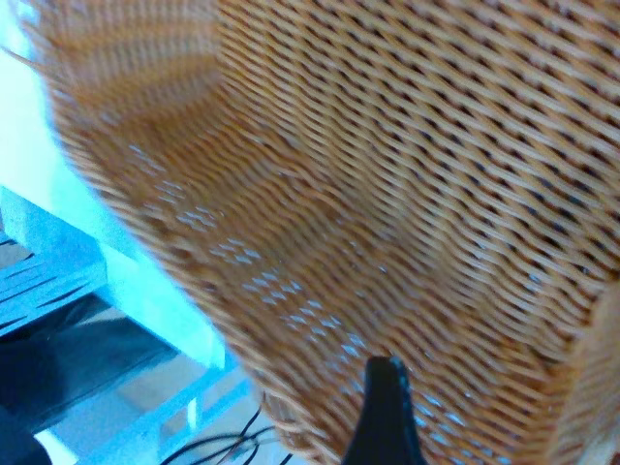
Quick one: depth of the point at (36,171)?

59.9 cm

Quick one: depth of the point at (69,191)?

57.4 cm

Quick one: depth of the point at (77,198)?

56.9 cm

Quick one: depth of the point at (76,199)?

57.3 cm

